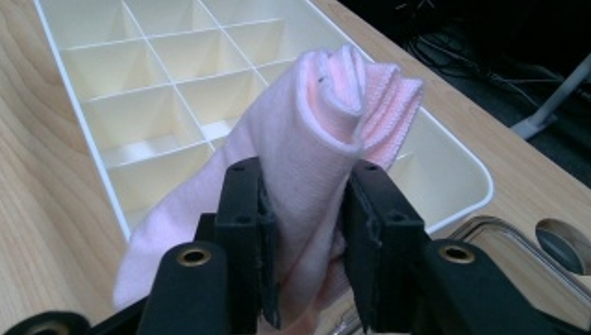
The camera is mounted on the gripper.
What's the z-distance of the point at x=567, y=250 from the camera? Tell me briefly.
Answer:
Maybe 334 millimeters.
Tell me the distance from the viewpoint to the point at x=223, y=234. Tell me briefly.
Answer:
Depth: 70 millimeters.
How far apart, point to point, are the point at x=104, y=148 and the point at x=58, y=213? Tell me briefly.
Answer:
Around 56 millimeters, point to point.
What's the depth to the point at x=58, y=213? Tell me briefly.
Answer:
Maybe 242 millimeters.
Tell me the distance from the viewpoint to the point at x=445, y=148. Tell me briefly.
Answer:
It's roughly 259 millimeters from the lens.
